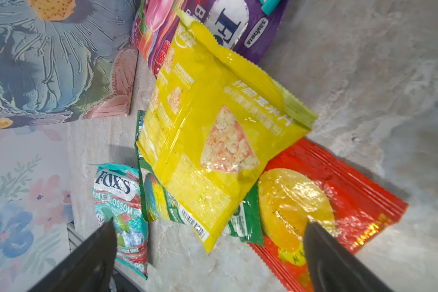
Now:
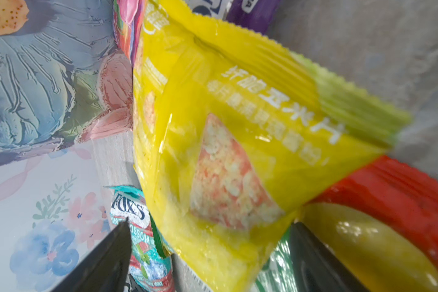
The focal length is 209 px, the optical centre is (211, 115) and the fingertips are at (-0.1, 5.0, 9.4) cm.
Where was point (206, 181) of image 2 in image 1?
[214, 145]
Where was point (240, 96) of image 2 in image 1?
[243, 97]
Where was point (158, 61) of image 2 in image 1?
[188, 67]
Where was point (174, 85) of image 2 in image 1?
[199, 85]
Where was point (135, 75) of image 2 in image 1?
[163, 72]
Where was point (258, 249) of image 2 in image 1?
[240, 187]
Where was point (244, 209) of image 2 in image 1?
[238, 159]
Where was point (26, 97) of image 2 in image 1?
[57, 72]
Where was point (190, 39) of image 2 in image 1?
[211, 58]
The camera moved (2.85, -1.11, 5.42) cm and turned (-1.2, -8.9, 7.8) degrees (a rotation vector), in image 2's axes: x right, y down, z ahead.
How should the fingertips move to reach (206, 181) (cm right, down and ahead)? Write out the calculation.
In image 1: (214, 145)
Lens distortion: small
Without the rotation = (214, 145) rotated by (1.2, 8.9, -7.8) degrees = (250, 138)
Parallax in x = 250 - 206 = 44 px
Pixels from centre = 250 - 211 = 39 px
Depth = (focal length × move right - pixels from centre × move ahead) / parallax = (209 × 2.85 - 39 × 5.42) / 44 = (595.65 - 211.38) / 44 = 384.27 / 44 = 8.7 cm
Right of the camera ≈ -0.2 cm
Down from the camera ≈ 2.6 cm
Offset = (right, down, depth) - fingertips = (-0.2, 2.6, 8.7) - (-0.1, 5.0, 9.4) = (-0.1, -2.4, -0.7) cm
Between the fingers? no
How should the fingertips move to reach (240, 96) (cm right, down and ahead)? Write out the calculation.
In image 1: (243, 97)
Lens distortion: small
Without the rotation = (243, 97) rotated by (1.2, 8.9, -7.8) degrees = (274, 85)
Parallax in x = 274 - 240 = 34 px
Pixels from centre = 274 - 211 = 63 px
Depth = (focal length × move right - pixels from centre × move ahead) / parallax = (209 × 2.85 - 63 × 5.42) / 34 = (595.65 - 341.46) / 34 = 254.19 / 34 = 7.5 cm
Right of the camera = (x - centre x) × depth / focal length = (240 - 211) × 7.5 / 209 = 1.0 cm
Down from the camera = (y - centre y) × depth / focal length = (96 - 115) × 7.5 / 209 = -0.7 cm
Offset = (right, down, depth) - fingertips = (1.0, -0.7, 7.5) - (-0.1, 5.0, 9.4) = (1.1, -5.7, -1.9) cm
Between the fingers? no
